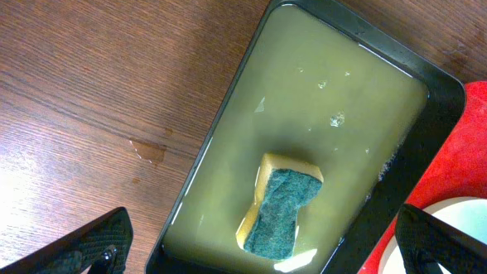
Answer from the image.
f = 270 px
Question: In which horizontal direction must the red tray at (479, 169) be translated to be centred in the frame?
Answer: left

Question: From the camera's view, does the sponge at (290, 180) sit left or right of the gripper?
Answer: right

